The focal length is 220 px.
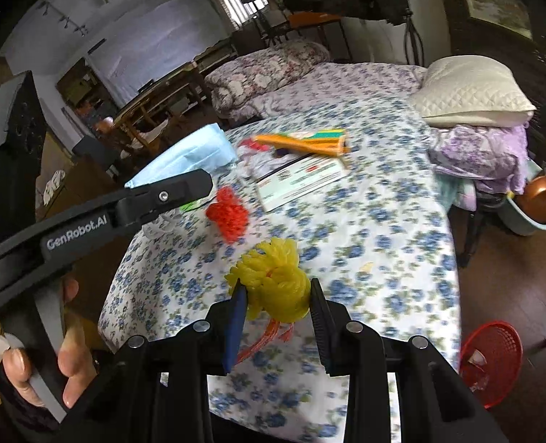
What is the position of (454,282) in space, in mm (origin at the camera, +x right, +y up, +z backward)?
(151, -49, -133)

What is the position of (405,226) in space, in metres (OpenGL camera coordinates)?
(0.123, -0.004, -0.181)

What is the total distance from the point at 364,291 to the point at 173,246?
0.26 meters

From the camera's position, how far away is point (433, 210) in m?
0.18

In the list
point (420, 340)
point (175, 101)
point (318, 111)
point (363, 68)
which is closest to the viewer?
point (420, 340)

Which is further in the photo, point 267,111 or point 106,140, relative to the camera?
point 106,140

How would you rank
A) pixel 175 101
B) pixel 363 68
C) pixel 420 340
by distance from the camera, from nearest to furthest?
pixel 420 340 → pixel 363 68 → pixel 175 101

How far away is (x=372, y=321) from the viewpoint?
0.15m

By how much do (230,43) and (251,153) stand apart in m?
3.59

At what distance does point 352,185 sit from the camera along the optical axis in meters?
0.24

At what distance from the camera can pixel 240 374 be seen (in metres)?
0.16

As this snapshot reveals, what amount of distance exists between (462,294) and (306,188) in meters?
0.64

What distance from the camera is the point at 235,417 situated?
133 mm

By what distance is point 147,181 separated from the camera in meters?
0.12

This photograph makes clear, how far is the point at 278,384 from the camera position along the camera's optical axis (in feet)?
0.47

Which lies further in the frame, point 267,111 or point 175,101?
point 175,101

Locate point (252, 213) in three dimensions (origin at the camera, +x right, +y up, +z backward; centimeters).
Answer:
(-2.5, 1.0, -27.5)

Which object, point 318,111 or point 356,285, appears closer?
point 356,285

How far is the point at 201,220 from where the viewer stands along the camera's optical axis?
12.30 inches

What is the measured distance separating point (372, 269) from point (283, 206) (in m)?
0.13

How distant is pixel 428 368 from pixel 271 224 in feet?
0.71

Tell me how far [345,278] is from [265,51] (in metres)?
1.69

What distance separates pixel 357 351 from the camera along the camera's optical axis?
61 millimetres
